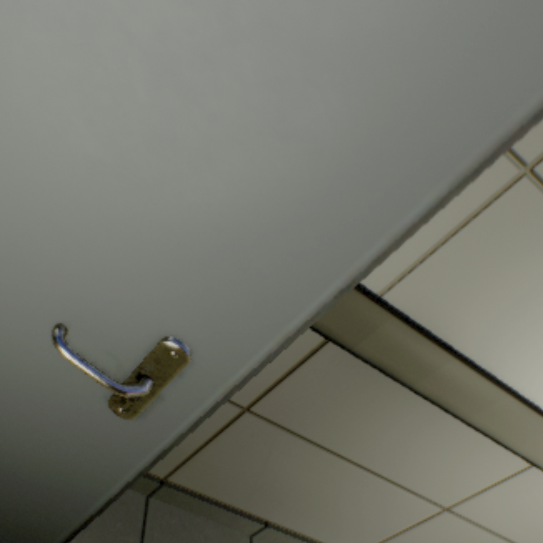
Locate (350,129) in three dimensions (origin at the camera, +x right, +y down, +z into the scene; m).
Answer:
(0.10, -0.17, 0.72)

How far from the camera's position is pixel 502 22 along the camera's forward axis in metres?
0.66

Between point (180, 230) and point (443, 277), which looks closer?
point (180, 230)

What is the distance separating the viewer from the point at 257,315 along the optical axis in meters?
0.86

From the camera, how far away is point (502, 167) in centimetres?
126

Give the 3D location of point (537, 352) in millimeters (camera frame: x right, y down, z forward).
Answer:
(754, 244, 1591)

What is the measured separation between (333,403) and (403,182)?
108cm

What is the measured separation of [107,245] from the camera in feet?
2.77

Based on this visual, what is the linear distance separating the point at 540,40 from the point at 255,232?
0.40 m

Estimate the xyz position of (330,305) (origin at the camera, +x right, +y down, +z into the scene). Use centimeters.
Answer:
(9, 6, 90)

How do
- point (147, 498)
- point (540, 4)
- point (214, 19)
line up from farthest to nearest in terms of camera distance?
point (147, 498) → point (214, 19) → point (540, 4)

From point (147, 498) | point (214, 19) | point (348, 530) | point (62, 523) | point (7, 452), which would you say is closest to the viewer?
point (214, 19)

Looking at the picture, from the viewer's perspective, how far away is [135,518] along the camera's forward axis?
1793mm

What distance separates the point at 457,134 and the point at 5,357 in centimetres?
85

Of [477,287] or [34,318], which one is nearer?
[34,318]

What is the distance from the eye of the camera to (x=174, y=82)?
73cm

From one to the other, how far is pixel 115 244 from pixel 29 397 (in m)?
0.42

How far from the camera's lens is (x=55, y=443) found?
1063 mm

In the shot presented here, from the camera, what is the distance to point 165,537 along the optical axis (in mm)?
1822

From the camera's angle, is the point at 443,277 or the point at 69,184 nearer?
the point at 69,184

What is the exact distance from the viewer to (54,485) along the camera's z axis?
1.12 meters

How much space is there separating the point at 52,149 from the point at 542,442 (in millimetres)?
1711

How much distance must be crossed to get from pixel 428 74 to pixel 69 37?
45 cm
